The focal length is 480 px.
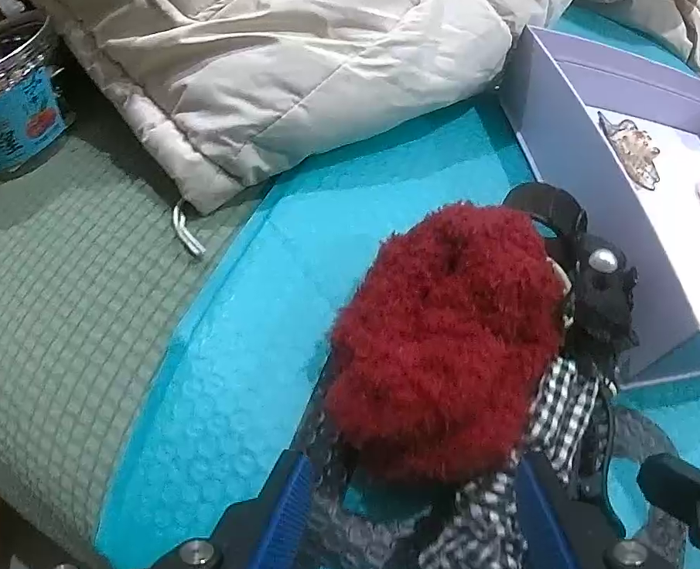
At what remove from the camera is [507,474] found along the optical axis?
0.134 m

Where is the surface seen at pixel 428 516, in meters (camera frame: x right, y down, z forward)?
(0.027, 0.084, 0.155)

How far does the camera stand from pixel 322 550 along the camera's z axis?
147mm

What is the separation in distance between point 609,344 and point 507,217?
63mm

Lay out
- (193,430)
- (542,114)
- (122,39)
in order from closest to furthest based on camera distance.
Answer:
(193,430) → (122,39) → (542,114)

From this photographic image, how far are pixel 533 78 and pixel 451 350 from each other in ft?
0.676

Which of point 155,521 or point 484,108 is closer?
point 155,521

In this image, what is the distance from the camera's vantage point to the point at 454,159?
0.265 meters

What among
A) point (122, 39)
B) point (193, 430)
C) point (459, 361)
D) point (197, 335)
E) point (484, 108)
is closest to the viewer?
point (459, 361)

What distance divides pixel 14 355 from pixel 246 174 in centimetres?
14.5

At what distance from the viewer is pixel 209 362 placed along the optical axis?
0.603 ft

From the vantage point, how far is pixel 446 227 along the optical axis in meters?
0.174

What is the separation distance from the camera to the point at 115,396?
17.9 cm

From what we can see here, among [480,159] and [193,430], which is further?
[480,159]

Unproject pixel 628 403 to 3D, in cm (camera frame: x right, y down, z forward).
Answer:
(13.0, 5.4, 19.0)

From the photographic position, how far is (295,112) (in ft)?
0.706

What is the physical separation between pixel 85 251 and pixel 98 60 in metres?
0.114

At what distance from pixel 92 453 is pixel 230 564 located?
0.129 m

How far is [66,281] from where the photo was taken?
206mm

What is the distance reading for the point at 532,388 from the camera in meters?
0.148

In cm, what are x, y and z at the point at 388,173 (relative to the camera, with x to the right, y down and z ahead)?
(2.0, -6.0, 25.0)

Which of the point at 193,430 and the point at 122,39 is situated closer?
the point at 193,430

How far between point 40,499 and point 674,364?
302mm
